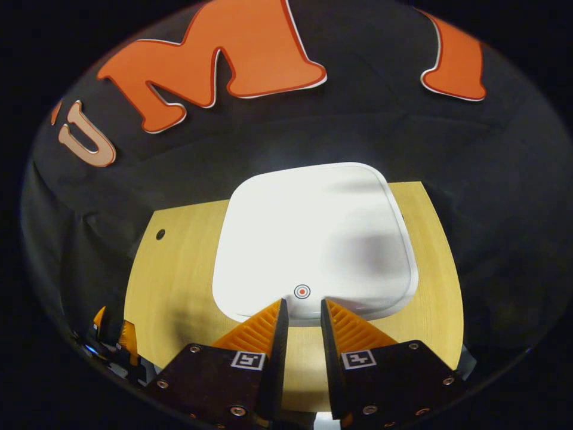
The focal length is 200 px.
**Question:** distance camera the spot at pixel [287, 147]
Tell me briefly.
**Answer:** Close to 36.6 centimeters.

**Question:** Can you tell how far the spot at pixel [401, 206] is from the camera? Tell me briefly.
**Answer:** The spot at pixel [401, 206] sits about 46.0 centimeters away.

**Question:** What is the distance between the camera and the spot at pixel [276, 331]? Tell me briefly.
**Answer:** Maybe 9.8 centimeters.

**Question:** What distance separates the spot at pixel [453, 208] from the camera? Tell me briefly.
**Answer:** That's 44.7 centimeters.

**Question:** How far do you reckon the spot at pixel [453, 208] is from the spot at pixel [437, 286]? Tell me briefly.
**Answer:** Approximately 32.0 centimeters.

